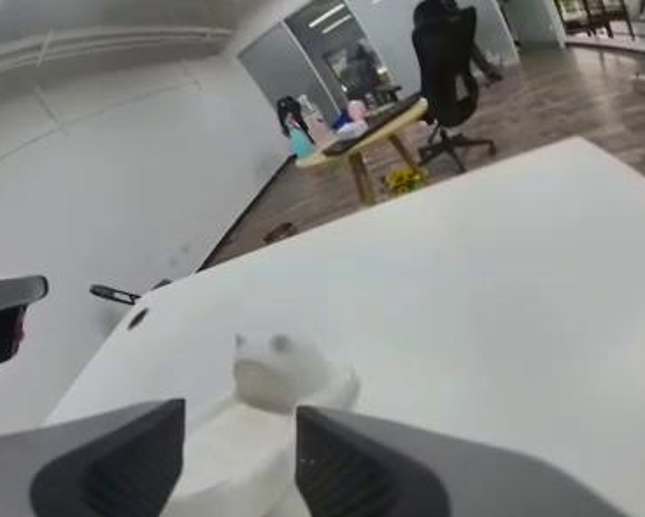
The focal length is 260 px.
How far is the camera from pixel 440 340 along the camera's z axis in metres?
0.186

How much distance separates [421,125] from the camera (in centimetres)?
307.8

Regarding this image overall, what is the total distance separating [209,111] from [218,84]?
0.842 m

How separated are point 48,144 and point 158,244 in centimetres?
148.6

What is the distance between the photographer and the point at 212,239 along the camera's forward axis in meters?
3.048

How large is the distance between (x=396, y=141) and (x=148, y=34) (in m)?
3.469

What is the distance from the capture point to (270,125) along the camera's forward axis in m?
5.051

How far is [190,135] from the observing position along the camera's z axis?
3.096 meters

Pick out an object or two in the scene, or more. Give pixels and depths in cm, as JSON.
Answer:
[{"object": "sink", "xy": [288, 370], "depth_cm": 15.5}]

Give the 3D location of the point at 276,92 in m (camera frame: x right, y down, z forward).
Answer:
(-0.745, -3.275, 4.733)

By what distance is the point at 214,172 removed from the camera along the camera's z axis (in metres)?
3.360

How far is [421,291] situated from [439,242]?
2.49 inches

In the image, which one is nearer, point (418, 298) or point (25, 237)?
point (418, 298)

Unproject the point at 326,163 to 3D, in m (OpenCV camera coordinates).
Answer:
(0.025, -0.343, 0.963)

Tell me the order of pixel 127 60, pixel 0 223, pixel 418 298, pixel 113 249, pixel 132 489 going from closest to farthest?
pixel 132 489
pixel 418 298
pixel 0 223
pixel 113 249
pixel 127 60

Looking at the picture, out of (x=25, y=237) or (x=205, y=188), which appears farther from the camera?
(x=205, y=188)

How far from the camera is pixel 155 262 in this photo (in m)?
2.269

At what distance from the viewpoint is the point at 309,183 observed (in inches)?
135.79
